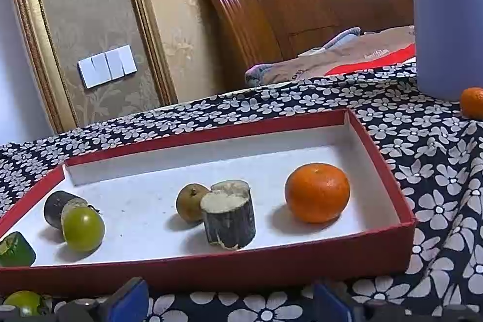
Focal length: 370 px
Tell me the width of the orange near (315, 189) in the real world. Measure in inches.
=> around 1.7 in
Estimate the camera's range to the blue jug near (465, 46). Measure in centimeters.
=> around 37.2 cm
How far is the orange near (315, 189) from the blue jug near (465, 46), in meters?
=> around 0.345 m
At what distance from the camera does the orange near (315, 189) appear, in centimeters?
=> around 22.8 cm
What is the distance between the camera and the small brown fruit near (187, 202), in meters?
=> around 0.265 m
